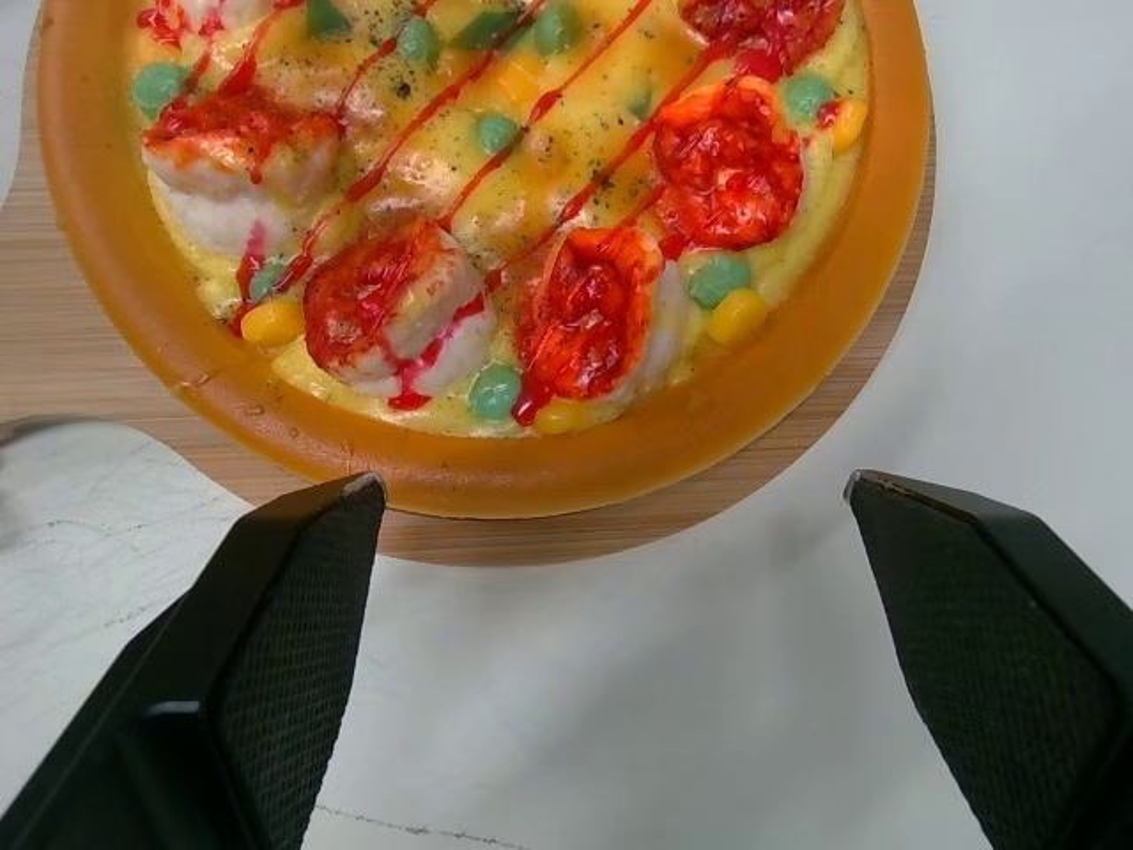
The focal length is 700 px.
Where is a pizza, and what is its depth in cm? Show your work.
Location: (478, 216)
Edges: (161, 218), (838, 218)
Apparent size = 838 − 161 = 677 px
Actual size ≈ 12.9 cm
Depth = focal length × actual size ÷ apparent size = 700 × 12.9 ÷ 677 = 13.3 cm
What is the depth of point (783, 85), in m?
0.138
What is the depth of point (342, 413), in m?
0.125
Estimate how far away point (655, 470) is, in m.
0.128
